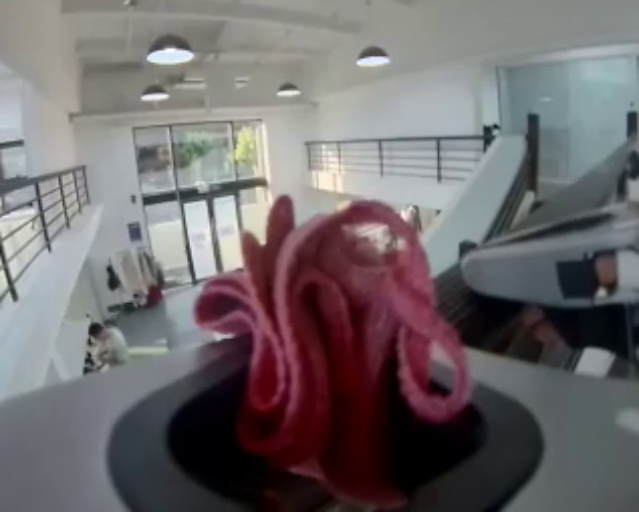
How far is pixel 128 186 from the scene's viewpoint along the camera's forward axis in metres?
6.079

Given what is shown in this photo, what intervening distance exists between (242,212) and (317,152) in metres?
2.659

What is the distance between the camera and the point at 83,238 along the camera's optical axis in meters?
3.819

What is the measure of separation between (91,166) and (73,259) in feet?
11.925

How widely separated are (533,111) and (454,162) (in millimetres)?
1936

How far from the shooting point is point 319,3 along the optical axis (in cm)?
406.4

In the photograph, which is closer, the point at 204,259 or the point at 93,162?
the point at 93,162

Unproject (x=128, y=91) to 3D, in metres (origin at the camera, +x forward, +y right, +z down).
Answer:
(5.295, -4.276, -3.428)

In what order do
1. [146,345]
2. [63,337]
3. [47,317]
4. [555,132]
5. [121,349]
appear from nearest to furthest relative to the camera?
[47,317] → [63,337] → [121,349] → [555,132] → [146,345]

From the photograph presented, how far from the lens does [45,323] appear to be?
1891 mm

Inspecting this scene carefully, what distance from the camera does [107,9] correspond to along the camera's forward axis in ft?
9.274

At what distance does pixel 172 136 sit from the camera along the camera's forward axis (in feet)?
21.240

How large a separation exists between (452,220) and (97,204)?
688.2 cm

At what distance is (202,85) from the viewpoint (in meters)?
5.178

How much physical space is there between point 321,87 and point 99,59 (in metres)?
5.083

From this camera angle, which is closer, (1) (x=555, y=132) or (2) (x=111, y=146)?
(1) (x=555, y=132)

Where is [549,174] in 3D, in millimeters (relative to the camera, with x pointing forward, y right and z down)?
(4767, 4328, -1320)

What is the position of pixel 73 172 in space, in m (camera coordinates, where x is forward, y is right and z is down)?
(4.346, -4.397, -1.275)

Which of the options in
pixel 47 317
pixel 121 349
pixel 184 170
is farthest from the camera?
pixel 184 170

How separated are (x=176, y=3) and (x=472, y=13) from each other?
4662 mm

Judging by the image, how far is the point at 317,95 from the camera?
22.181 ft

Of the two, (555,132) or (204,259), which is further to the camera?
(204,259)

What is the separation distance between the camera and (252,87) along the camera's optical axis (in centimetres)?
606.3
